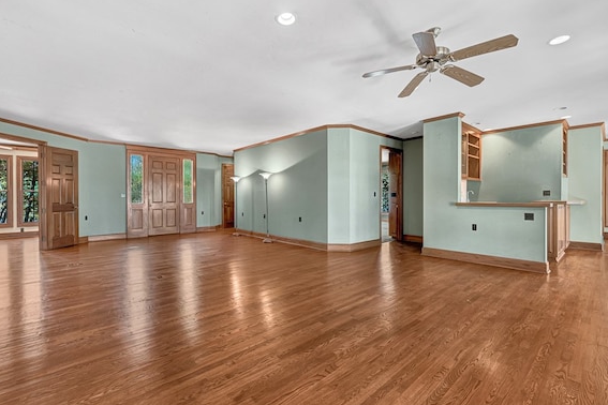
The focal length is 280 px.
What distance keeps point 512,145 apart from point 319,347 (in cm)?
623

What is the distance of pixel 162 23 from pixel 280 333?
2753 mm

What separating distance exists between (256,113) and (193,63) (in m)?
1.85

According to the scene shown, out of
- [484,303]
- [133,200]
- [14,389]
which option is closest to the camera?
[14,389]

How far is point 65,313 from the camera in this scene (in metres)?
2.73

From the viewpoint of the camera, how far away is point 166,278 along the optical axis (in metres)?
3.93

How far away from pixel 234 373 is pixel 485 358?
5.60 ft

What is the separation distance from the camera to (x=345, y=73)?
3.30 m

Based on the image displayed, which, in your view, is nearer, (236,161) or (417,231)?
(417,231)

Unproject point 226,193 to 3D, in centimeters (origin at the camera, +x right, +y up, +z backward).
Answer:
(-276, 33, -1011)

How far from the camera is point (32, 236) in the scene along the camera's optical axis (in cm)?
803

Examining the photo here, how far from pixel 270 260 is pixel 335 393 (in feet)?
11.3

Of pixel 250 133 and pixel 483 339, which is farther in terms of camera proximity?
pixel 250 133

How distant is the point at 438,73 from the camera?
3328 millimetres

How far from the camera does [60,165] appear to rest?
20.4ft

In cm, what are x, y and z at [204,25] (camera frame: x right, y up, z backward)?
(-84, 150, -236)

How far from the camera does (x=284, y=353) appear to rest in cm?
206

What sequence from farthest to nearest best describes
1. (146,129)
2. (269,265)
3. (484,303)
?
(146,129), (269,265), (484,303)

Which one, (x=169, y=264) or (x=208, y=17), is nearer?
(x=208, y=17)

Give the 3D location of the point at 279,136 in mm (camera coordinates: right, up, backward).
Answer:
(-598, 1591, -6811)

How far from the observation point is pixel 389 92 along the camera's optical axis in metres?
3.93

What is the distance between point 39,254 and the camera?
550 centimetres

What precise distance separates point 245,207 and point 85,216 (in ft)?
13.1
